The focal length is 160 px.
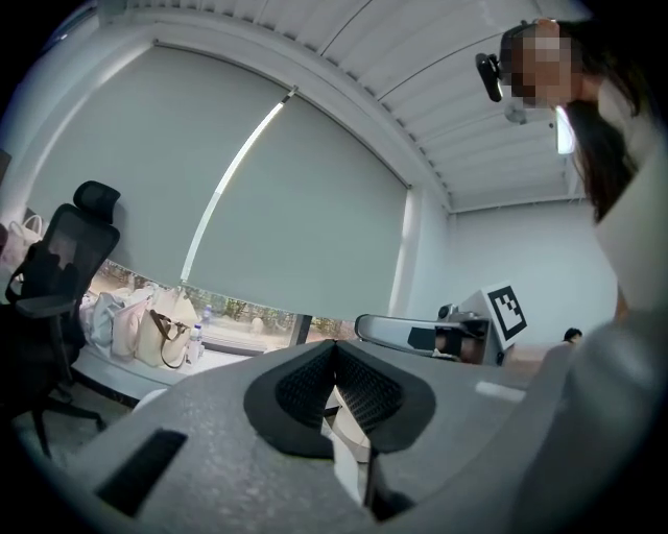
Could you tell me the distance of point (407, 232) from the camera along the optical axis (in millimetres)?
1796

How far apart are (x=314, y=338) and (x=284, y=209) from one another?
1.222 meters

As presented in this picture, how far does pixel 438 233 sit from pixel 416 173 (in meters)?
0.907

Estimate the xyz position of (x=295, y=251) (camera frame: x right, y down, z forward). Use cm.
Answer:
(-25.9, -7.6, 106.8)

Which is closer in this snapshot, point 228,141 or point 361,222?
point 228,141

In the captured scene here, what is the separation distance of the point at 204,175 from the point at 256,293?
2.635 feet

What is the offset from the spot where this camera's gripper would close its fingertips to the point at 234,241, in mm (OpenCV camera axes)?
(-599, -181, 739)

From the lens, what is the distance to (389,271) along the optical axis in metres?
1.658

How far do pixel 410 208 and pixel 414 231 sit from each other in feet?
1.182

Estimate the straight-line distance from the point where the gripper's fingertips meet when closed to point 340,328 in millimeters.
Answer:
1706

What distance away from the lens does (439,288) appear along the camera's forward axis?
6.650 feet

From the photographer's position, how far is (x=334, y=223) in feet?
4.102

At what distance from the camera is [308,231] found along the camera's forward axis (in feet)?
3.685

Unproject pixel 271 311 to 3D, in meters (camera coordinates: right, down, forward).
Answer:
(-0.555, 0.439, 1.338)

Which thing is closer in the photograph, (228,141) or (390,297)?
(228,141)

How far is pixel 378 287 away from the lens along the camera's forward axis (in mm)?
1540

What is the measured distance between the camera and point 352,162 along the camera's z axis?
54.22 inches

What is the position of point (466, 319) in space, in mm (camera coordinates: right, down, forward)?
(139, 60, 132)

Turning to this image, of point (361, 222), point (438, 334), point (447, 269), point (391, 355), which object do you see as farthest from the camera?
point (447, 269)

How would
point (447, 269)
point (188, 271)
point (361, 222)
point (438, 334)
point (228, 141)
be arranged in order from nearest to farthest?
point (438, 334), point (188, 271), point (228, 141), point (361, 222), point (447, 269)

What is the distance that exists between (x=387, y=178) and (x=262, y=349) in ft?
6.968

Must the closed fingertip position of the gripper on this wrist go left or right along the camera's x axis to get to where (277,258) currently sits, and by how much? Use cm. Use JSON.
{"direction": "left", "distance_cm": 37.5}

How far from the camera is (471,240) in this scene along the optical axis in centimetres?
198.4

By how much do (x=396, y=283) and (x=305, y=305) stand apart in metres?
1.079

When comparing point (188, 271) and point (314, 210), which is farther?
point (314, 210)

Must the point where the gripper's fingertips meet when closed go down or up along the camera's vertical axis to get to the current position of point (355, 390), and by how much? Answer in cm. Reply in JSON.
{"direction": "down", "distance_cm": 2.6}

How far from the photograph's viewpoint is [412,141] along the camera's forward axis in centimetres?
152.4
